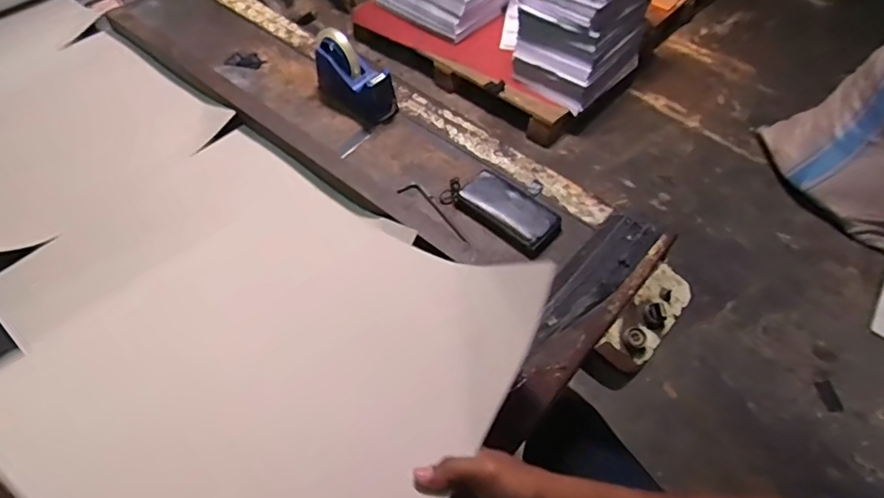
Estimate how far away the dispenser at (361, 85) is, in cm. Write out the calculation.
Opposite edges: (315, 47), (395, 113)
Actual size ≈ 18.3 cm
Size in pixels = sqrt((395 - 315)^2 + (113 - 47)^2) = 104 px
Focal length ≈ 530 px
Depth = focal length * actual size / size in pixels = 530 * 18.3 / 104 = 93.3 cm
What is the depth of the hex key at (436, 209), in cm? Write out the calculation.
Opposite edges: (396, 190), (468, 243)
Actual size ≈ 13.8 cm
Size in pixels = sqrt((468 - 396)^2 + (243 - 190)^2) = 89 px
Depth = focal length * actual size / size in pixels = 530 * 13.8 / 89 = 82.2 cm
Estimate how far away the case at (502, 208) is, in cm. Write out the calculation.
Opposite edges: (468, 182), (551, 242)
Actual size ≈ 15.7 cm
Size in pixels = sqrt((551 - 468)^2 + (242 - 182)^2) = 102 px
Depth = focal length * actual size / size in pixels = 530 * 15.7 / 102 = 81.6 cm
